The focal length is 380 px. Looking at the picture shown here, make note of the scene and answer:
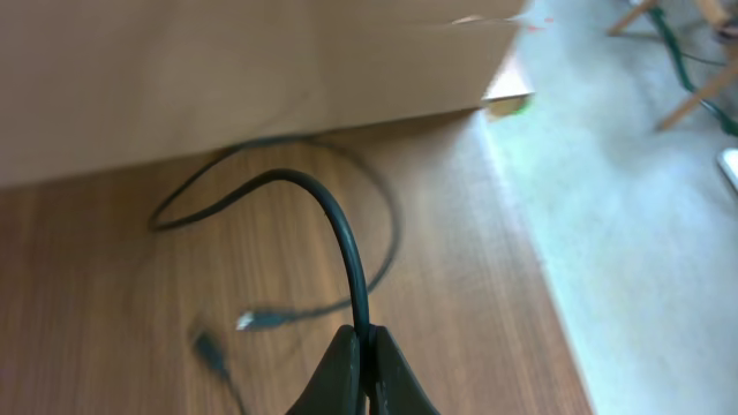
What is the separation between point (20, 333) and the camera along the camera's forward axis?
0.914ft

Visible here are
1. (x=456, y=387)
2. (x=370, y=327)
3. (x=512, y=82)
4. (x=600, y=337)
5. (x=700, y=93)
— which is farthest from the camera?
(x=700, y=93)

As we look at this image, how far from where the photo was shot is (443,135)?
0.341 metres

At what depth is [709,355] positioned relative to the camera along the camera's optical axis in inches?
41.17

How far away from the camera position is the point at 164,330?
28.1 centimetres

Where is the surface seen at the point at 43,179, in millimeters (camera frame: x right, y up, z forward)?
(-278, 24, 320)

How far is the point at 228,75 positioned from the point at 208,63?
0.052 feet

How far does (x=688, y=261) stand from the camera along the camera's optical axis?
1.136 metres

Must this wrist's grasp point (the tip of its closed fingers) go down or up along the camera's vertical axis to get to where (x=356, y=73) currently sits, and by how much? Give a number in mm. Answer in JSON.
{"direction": "up", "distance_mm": 131}

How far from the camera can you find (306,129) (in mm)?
330

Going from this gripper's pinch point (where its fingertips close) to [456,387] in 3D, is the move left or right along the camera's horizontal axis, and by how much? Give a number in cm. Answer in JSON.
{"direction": "right", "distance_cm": 6.6}

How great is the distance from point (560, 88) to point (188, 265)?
55.91 inches

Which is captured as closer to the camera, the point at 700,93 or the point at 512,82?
the point at 512,82

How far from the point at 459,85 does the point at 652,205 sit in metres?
1.227

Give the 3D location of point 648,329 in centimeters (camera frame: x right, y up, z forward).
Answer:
(81.3, -35.2, 106.2)

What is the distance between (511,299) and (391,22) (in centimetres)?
22.0

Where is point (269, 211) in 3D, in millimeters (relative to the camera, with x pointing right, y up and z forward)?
(-80, -4, 313)

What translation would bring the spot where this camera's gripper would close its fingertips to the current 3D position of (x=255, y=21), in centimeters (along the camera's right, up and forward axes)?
(-6.2, 14.0, 11.6)

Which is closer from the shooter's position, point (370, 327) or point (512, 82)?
point (370, 327)

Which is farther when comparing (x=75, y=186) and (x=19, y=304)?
(x=75, y=186)

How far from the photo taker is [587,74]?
1360 mm

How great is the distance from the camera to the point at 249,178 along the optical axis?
0.323 metres

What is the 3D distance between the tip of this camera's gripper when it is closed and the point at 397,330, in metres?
0.200

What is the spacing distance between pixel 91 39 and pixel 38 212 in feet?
0.625

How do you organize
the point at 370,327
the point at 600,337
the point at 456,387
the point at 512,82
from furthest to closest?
the point at 600,337 → the point at 512,82 → the point at 456,387 → the point at 370,327

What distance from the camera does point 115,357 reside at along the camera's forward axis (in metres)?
0.274

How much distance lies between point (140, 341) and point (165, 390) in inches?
1.62
